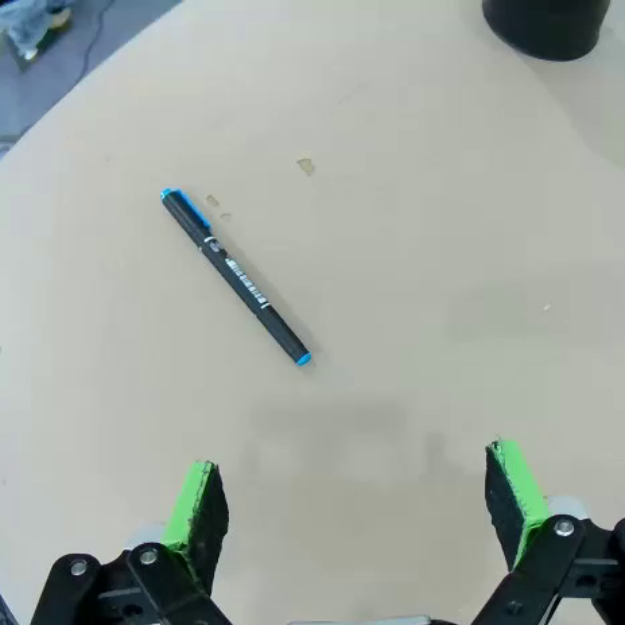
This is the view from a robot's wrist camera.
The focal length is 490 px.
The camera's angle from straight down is 14 deg.
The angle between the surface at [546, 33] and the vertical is 1 deg.
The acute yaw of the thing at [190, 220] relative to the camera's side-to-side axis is 50 deg.
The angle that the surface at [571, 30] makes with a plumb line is 1 deg.
